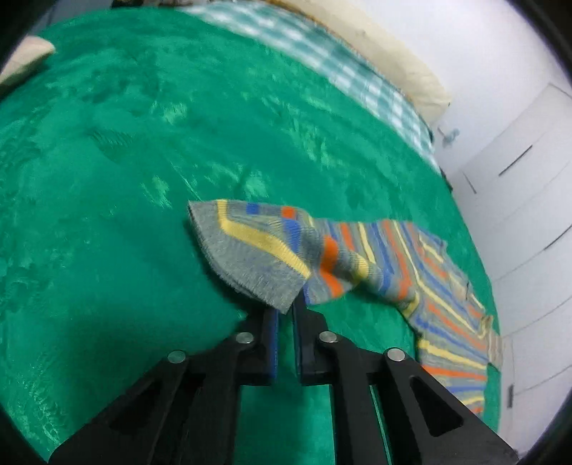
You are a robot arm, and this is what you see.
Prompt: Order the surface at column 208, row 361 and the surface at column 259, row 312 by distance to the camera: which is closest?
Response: The surface at column 208, row 361

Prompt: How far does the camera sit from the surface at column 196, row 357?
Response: 66 mm

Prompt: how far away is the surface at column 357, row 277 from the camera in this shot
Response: 157 mm

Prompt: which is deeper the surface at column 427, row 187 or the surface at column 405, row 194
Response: The surface at column 427, row 187

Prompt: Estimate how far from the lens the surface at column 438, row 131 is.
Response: 1405 mm

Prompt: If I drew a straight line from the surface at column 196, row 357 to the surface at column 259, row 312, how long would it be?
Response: 37 mm

